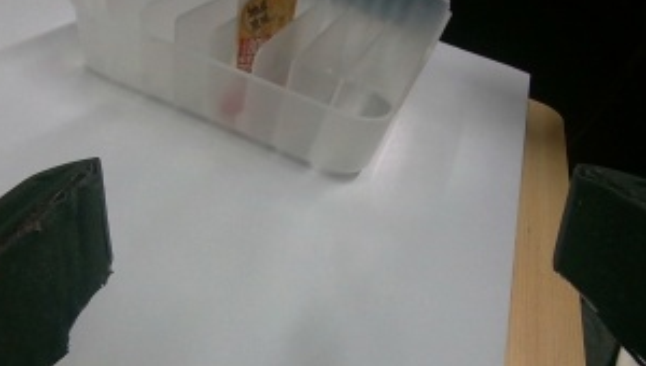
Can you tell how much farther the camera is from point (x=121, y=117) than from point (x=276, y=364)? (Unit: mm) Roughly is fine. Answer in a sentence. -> My estimate is 93 mm.
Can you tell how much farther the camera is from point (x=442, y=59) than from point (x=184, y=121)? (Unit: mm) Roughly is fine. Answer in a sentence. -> My estimate is 187 mm.
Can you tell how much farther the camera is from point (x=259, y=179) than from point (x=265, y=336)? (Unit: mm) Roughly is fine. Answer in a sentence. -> My estimate is 75 mm.
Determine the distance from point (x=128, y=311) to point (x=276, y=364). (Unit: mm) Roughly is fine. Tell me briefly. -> Looks like 67 mm.
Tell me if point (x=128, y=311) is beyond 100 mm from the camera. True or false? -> True
